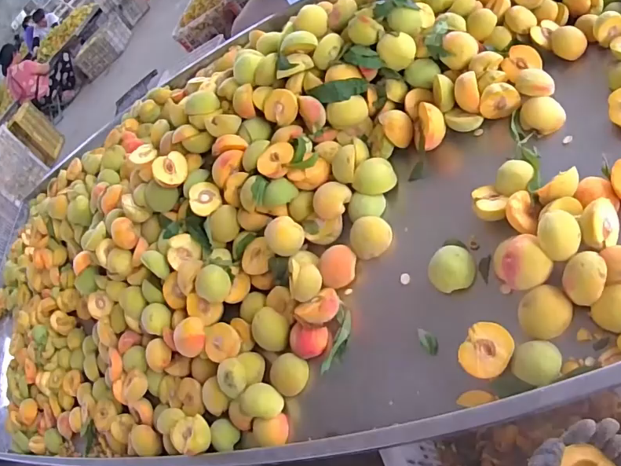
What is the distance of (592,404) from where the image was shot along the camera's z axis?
575 mm

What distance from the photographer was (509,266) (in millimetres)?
497

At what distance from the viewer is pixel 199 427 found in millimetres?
662

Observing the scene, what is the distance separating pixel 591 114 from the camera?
0.59 metres

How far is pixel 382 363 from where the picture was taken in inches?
24.00

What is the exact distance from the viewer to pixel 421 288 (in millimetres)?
621

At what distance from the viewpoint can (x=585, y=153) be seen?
1.839 ft

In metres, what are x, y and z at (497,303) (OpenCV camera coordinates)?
(0.223, 0.088, 0.551)

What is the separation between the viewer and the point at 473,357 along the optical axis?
19.64 inches

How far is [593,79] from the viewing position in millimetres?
626
